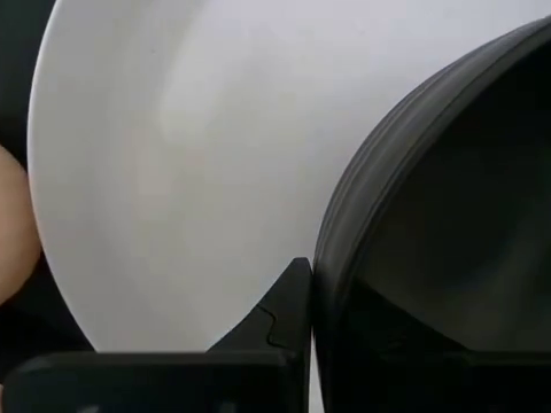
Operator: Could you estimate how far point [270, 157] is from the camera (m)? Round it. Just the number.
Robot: 0.18
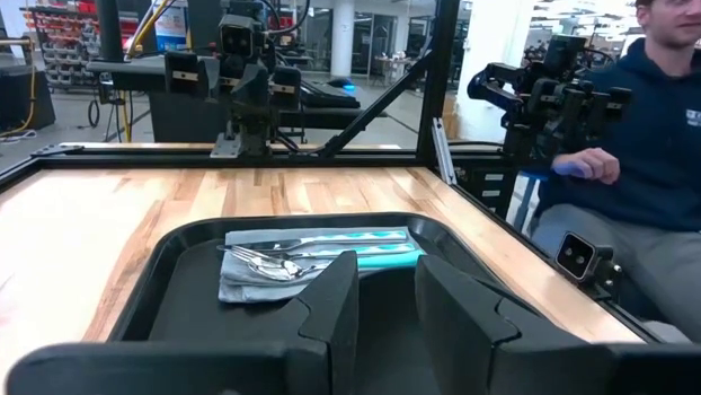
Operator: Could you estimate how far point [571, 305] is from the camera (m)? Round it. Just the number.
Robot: 0.38
